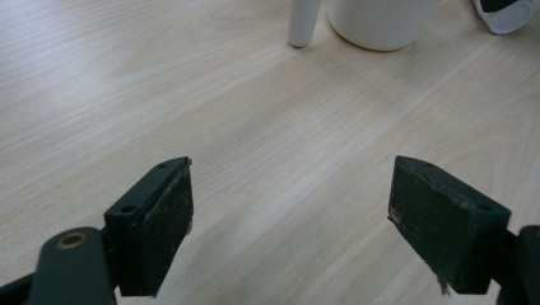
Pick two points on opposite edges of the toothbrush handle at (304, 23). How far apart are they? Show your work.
Real size ~ 1.7 cm
Edge pixels: (289, 22), (314, 24)
Size in the image = sqrt((314 - 289)**2 + (24 - 22)**2) = 25 px
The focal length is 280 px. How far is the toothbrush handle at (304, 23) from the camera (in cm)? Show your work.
Depth = focal length * real size / size in the image = 280 * 1.7 / 25 = 19.0 cm
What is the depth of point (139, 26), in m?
0.199
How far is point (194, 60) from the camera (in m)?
0.183
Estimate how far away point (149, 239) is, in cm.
6.4
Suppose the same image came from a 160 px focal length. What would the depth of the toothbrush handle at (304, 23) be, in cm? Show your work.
Depth = focal length * real size / size in the image = 160 * 1.7 / 25 = 10.9 cm
